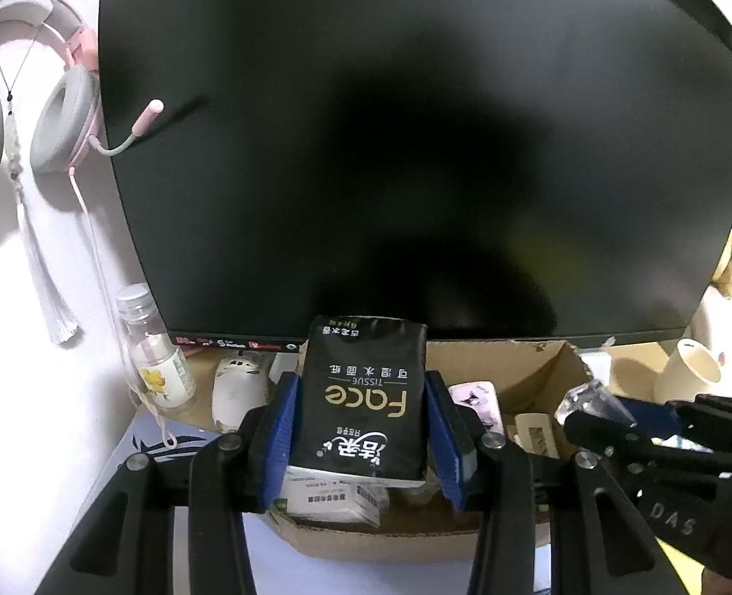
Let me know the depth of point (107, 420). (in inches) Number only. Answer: 10
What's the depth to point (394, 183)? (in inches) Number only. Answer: 7
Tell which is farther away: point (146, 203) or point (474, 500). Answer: point (146, 203)
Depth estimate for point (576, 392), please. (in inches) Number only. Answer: 6
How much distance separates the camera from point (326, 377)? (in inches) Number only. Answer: 4
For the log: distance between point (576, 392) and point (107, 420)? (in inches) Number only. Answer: 18
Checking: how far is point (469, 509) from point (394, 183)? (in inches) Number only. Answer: 7
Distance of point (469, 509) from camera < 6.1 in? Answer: yes
